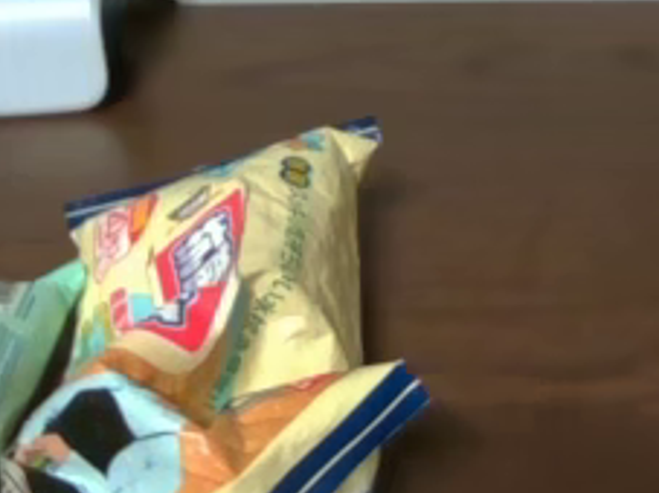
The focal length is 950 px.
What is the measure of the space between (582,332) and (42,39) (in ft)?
0.967

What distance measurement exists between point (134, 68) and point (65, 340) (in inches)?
9.02

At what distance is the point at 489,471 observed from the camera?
29.1cm

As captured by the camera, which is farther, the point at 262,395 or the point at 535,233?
the point at 535,233

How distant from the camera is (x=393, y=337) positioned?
0.342m

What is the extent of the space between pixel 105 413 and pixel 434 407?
11.1 centimetres

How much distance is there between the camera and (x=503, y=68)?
0.498m

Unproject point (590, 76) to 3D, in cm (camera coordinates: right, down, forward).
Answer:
(13.8, -8.9, 48.0)

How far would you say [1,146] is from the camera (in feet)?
1.566

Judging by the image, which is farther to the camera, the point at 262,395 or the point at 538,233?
the point at 538,233

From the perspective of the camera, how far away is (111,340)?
314 millimetres

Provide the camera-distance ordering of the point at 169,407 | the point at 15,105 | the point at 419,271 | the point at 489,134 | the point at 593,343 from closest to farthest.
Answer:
1. the point at 169,407
2. the point at 593,343
3. the point at 419,271
4. the point at 489,134
5. the point at 15,105

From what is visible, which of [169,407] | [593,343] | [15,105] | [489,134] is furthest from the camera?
[15,105]

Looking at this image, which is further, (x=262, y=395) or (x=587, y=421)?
(x=587, y=421)

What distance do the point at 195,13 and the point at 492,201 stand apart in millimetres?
274

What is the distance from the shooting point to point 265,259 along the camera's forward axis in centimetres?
29.7

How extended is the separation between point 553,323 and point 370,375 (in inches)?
4.30

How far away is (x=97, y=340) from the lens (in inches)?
12.64

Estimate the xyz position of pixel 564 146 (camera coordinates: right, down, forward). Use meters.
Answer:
(0.110, -0.047, 0.431)

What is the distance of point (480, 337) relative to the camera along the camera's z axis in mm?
337

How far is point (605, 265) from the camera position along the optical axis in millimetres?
360

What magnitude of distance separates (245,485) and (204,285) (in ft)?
0.269

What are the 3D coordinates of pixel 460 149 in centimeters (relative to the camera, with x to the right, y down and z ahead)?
(6.2, -4.6, 43.7)
